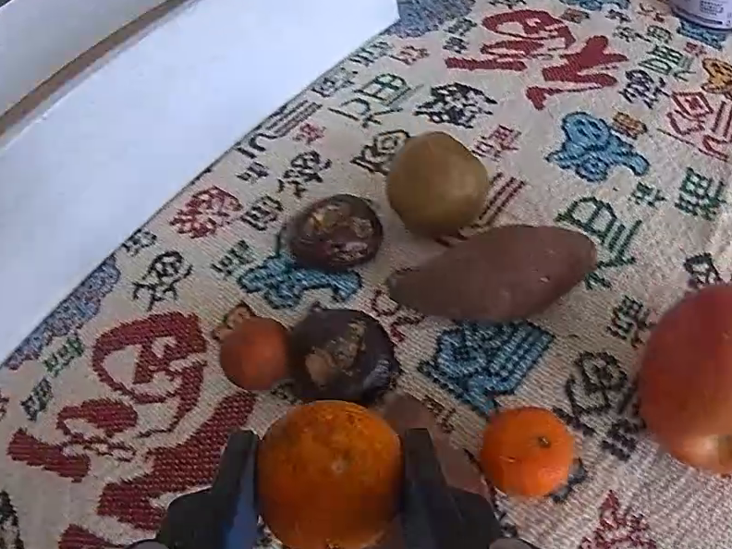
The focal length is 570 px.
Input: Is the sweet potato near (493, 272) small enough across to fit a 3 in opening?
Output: Yes
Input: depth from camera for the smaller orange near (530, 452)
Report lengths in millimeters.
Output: Estimated at 178 mm.
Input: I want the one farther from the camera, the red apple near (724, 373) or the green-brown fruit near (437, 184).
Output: Looks like the green-brown fruit.
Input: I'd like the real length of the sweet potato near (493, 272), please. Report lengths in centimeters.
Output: Roughly 9.0 cm.
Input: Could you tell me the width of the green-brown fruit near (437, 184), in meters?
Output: 0.048 m wide.
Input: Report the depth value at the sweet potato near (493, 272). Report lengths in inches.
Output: Roughly 8.6 in.
